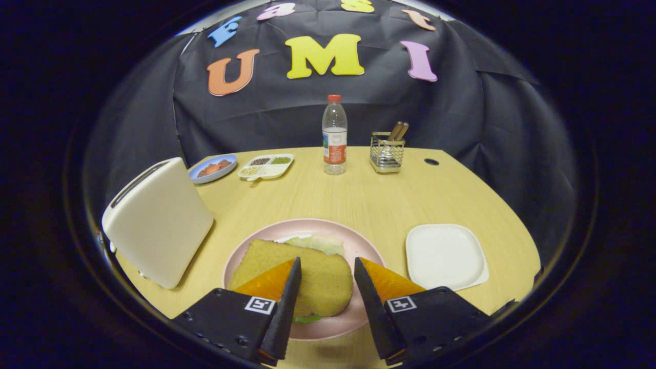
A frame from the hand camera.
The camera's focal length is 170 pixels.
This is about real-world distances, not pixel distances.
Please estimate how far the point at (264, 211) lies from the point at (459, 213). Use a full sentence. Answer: The Euclidean distance from the point at (264, 211) to the point at (459, 213) measures 41.7 cm.
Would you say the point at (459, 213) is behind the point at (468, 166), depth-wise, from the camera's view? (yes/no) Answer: No
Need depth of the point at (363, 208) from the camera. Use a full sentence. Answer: In camera coordinates, the point at (363, 208) has a depth of 31.5 cm.
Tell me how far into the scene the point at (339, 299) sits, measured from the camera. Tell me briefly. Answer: The point at (339, 299) sits 10.7 cm from the camera.
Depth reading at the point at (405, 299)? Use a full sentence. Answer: From where the picture was taken, the point at (405, 299) is about 6.1 cm away.
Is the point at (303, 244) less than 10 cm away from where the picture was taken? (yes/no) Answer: No
